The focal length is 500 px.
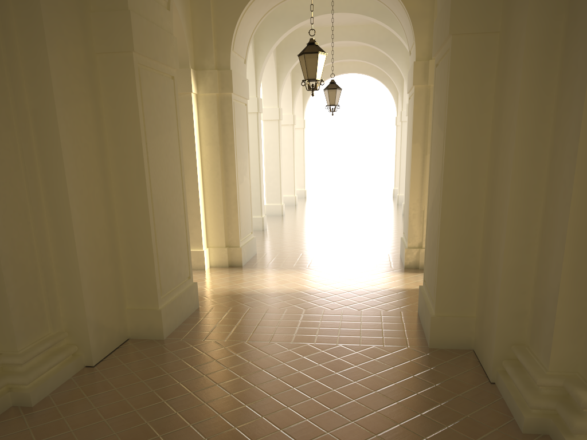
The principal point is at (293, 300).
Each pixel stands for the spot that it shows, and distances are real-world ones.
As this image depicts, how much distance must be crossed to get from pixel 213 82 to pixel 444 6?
552cm

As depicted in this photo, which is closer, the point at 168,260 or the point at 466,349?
the point at 466,349

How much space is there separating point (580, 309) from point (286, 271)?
6.80 metres

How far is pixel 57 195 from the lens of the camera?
543 cm

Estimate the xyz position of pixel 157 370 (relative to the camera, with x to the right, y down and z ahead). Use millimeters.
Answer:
(-1588, 821, 5854)

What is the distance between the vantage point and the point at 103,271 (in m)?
6.17

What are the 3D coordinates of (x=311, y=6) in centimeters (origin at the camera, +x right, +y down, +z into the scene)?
(51, -829, 1415)

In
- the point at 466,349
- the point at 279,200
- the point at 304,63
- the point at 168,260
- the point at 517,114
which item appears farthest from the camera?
the point at 279,200

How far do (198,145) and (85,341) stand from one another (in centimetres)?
572

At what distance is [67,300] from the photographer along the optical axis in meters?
5.78

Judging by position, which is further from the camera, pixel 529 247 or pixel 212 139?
pixel 212 139

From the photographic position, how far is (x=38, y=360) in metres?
5.43

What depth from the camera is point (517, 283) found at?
5014 mm

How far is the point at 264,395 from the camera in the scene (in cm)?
519

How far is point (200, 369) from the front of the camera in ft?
19.2

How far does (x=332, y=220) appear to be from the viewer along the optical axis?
714 inches

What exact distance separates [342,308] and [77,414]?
435 cm

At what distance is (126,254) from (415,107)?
20.8 ft

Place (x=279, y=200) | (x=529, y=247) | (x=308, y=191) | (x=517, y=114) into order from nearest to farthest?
(x=517, y=114) < (x=529, y=247) < (x=279, y=200) < (x=308, y=191)

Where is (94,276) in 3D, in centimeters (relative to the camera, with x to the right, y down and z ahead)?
(-237, -28, 596)

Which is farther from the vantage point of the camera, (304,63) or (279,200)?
(279,200)

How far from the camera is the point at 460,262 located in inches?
237

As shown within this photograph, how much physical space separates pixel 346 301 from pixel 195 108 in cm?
510
